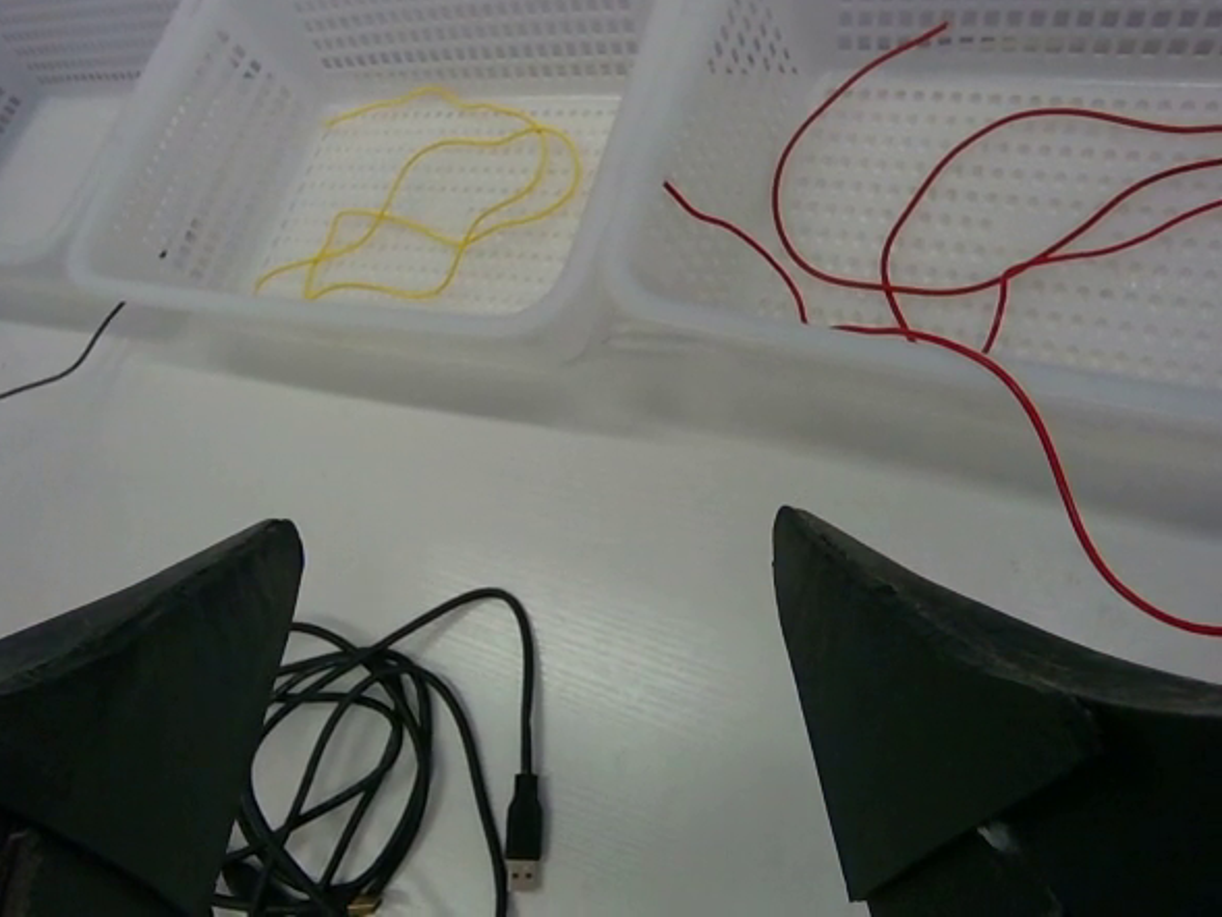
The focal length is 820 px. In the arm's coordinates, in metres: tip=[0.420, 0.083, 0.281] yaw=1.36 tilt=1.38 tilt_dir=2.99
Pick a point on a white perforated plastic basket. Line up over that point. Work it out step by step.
White perforated plastic basket: pixel (546, 19)
Where the gripper would land: (742, 727)
Offset right in the image ≈ -0.060 m
Offset up in the image ≈ 0.403 m
Image right, in the arm's axes = (cos(yaw), sin(yaw)) = (cos(1.36), sin(1.36)) = (0.209, 0.978)
Image up, in the arm's axes = (-sin(yaw), cos(yaw)) = (-0.978, 0.209)
Move = offset right × image right + offset up × image up = -0.060 × (0.209, 0.978) + 0.403 × (-0.978, 0.209) = (-0.407, 0.026) m
New position = tip + move = (0.420, 0.083) + (-0.407, 0.026) = (0.013, 0.109) m
Length of the move = √((-0.407)² + 0.026²) = 0.408 m
Lined up before moving (within 0.02 m)? 0.408 ≥ 0.02, so no
